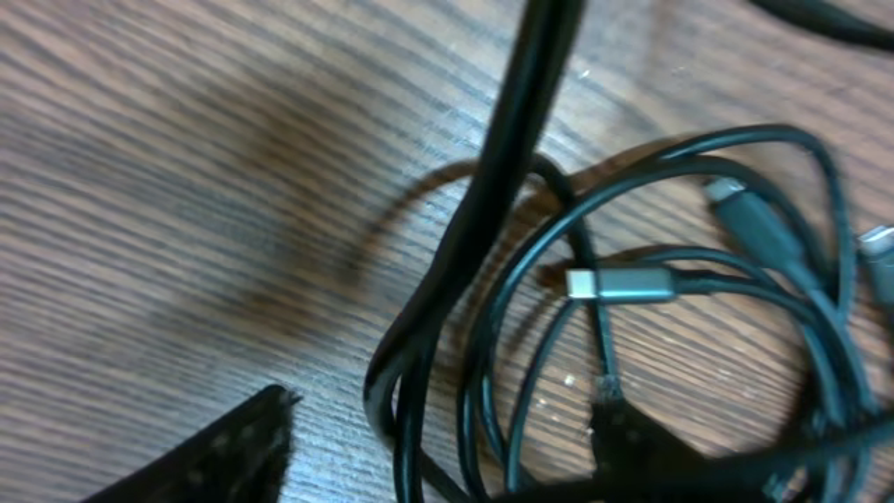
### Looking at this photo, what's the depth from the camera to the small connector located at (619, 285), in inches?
~4.8 inches

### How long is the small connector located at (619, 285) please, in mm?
~28 millimetres

